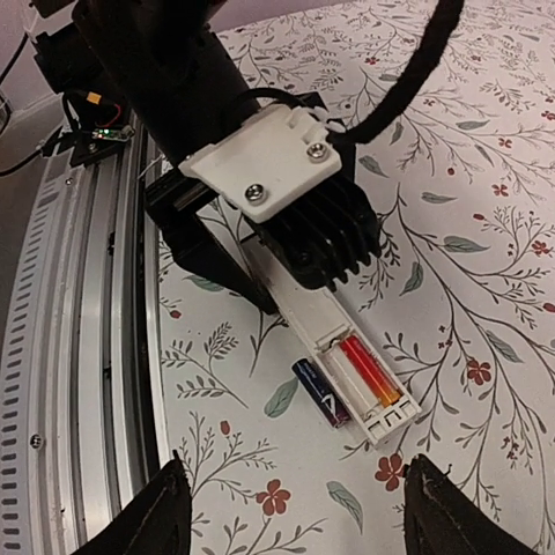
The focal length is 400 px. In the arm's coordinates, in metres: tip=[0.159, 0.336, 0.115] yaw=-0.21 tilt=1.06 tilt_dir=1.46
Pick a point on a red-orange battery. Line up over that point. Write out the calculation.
Red-orange battery: pixel (354, 349)
Where the gripper would land: (333, 494)
Gap right in the picture ~ 0.017 m
Gap up in the picture ~ 0.073 m
Picture right, in the arm's axes = (cos(yaw), sin(yaw)) = (cos(-0.21), sin(-0.21)) = (0.978, -0.208)
Picture up, in the arm's axes = (-sin(yaw), cos(yaw)) = (0.208, 0.978)
Move = gap right * picture right + gap up * picture up = 0.017 * (0.978, -0.208) + 0.073 * (0.208, 0.978) = (0.032, 0.068) m
Goal = tip + move = (0.159, 0.336) + (0.032, 0.068) = (0.191, 0.404) m
Length of the move = sqrt(0.032**2 + 0.068**2) = 0.075 m
Lined up already (within 0.02 m)? 0.075 >= 0.02, so no
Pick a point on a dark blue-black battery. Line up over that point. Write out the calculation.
Dark blue-black battery: pixel (318, 387)
Where the gripper would land: (333, 494)
Gap right in the picture ~ -0.004 m
Gap up in the picture ~ 0.056 m
Picture right, in the arm's axes = (cos(yaw), sin(yaw)) = (cos(-0.21), sin(-0.21)) = (0.978, -0.208)
Picture up, in the arm's axes = (-sin(yaw), cos(yaw)) = (0.208, 0.978)
Move = gap right * picture right + gap up * picture up = -0.004 * (0.978, -0.208) + 0.056 * (0.208, 0.978) = (0.008, 0.056) m
Goal = tip + move = (0.159, 0.336) + (0.008, 0.056) = (0.167, 0.392) m
Length of the move = sqrt(0.008**2 + 0.056**2) = 0.057 m
Lined up already (within 0.02 m)? 0.057 >= 0.02, so no
